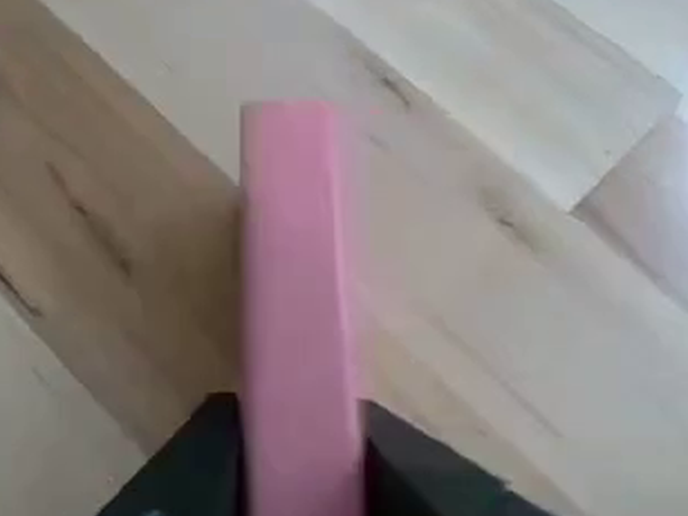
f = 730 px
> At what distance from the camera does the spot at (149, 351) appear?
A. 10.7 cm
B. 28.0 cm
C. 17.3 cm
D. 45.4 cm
A.
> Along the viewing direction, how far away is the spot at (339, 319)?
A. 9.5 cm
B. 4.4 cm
A.
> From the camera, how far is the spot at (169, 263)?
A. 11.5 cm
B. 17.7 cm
A.
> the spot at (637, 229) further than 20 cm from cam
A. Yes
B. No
B.
